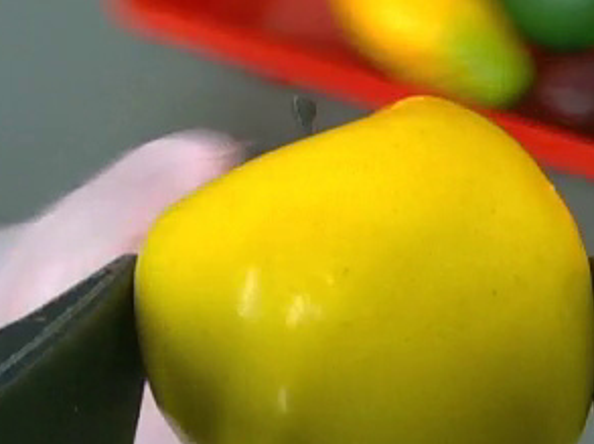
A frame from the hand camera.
What's the camera's distance to point (252, 416)?
Roughly 11.6cm
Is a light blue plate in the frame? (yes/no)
No
Looking at this photo, what's the depth of point (479, 84)?
Roughly 37.1cm
Do you see a yellow fruit anywhere? (yes/no)
Yes
